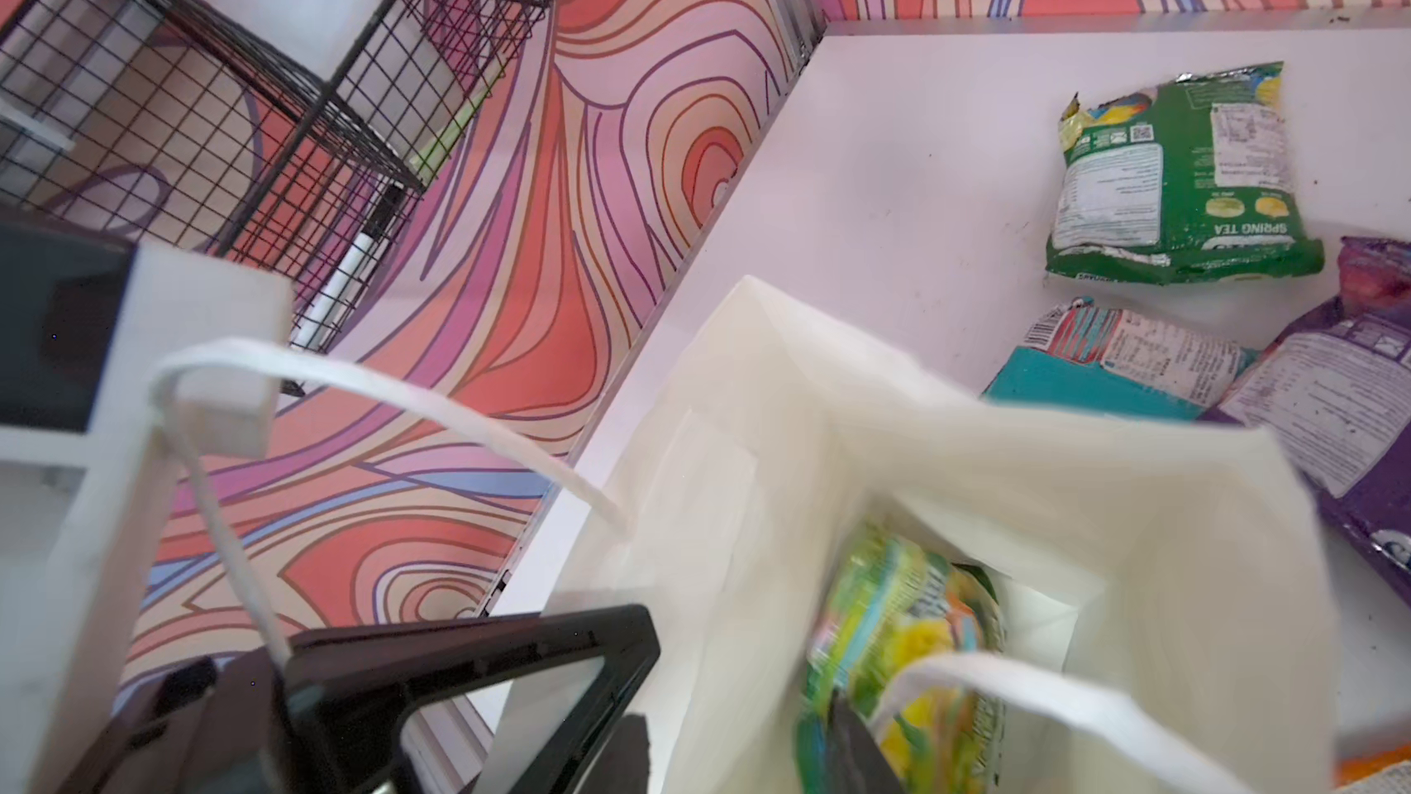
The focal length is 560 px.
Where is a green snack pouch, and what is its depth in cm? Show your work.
Location: (1176, 204)
Edge pixels: (1161, 84), (1188, 281)
Size in the image = sqrt((1188 - 1161)^2 + (281 - 84)^2) = 199 px
Actual size: about 13.2 cm
Depth = focal length * actual size / size in the image = 560 * 13.2 / 199 = 37.1 cm
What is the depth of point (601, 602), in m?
0.155
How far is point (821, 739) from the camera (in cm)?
23.6
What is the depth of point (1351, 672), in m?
0.259
